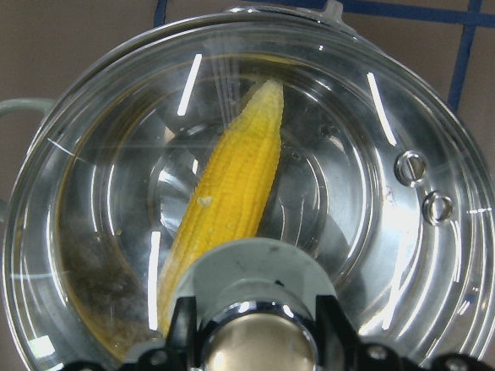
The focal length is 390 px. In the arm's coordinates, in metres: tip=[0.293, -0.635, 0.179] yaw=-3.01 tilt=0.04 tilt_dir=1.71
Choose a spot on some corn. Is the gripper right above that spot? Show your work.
Corn: pixel (225, 209)
Spot straight below the gripper: (255, 317)
Offset right in the picture ≈ -0.012 m
Offset up in the picture ≈ 0.025 m
Picture right, in the arm's axes = (cos(yaw), sin(yaw)) = (cos(-3.01), sin(-3.01)) = (-0.991, -0.131)
Picture up, in the arm's axes = (-sin(yaw), cos(yaw)) = (0.131, -0.991)
Move = offset right × picture right + offset up × picture up = -0.012 × (-0.991, -0.131) + 0.025 × (0.131, -0.991) = (0.015, -0.023) m
Goal = tip + move = (0.293, -0.635) + (0.015, -0.023) = (0.308, -0.658) m
Distance to move = √(0.015² + (-0.023)²) = 0.027 m
Lined up (within 0.02 m)? 0.027 ≥ 0.02, so no
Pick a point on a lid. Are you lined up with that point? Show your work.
Lid: pixel (383, 190)
Spot straight below the gripper: (255, 317)
Offset right in the picture ≈ 0.089 m
Offset up in the picture ≈ 0.033 m
Picture right, in the arm's axes = (cos(yaw), sin(yaw)) = (cos(-3.01), sin(-3.01)) = (-0.991, -0.131)
Picture up, in the arm's axes = (-sin(yaw), cos(yaw)) = (0.131, -0.991)
Move = offset right × picture right + offset up × picture up = 0.089 × (-0.991, -0.131) + 0.033 × (0.131, -0.991) = (-0.084, -0.044) m
Goal = tip + move = (0.293, -0.635) + (-0.084, -0.044) = (0.209, -0.679) m
Distance to move = √((-0.084)² + (-0.044)²) = 0.095 m
Lined up (within 0.02 m)? 0.095 ≥ 0.02, so no
